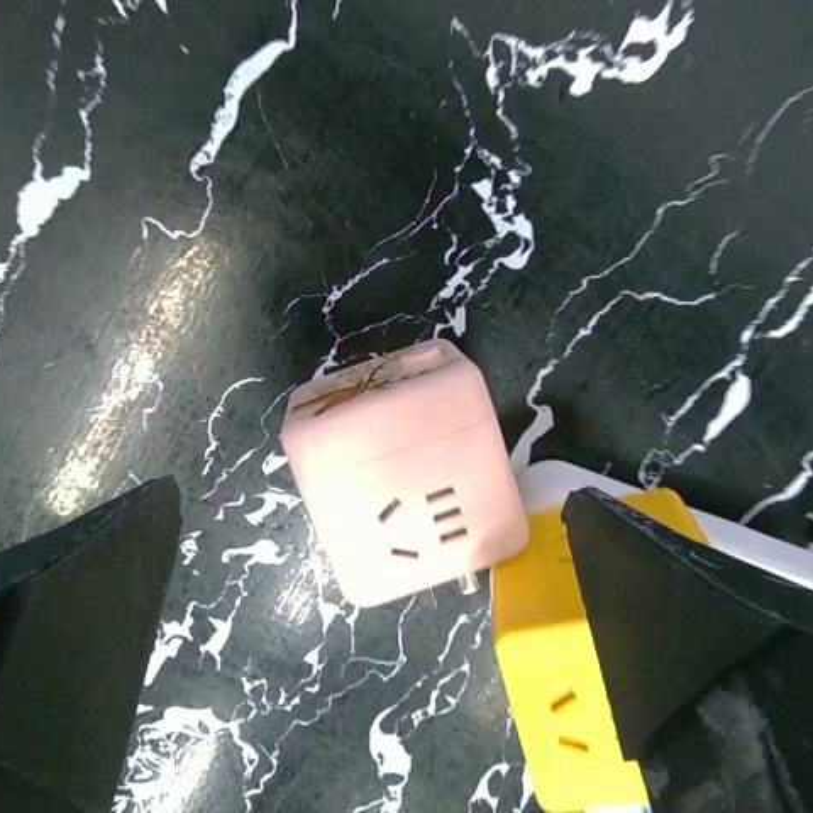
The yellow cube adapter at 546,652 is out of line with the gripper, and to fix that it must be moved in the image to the left.
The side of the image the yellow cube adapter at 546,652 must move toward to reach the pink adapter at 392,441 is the left.
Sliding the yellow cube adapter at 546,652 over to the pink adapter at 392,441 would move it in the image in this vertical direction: up.
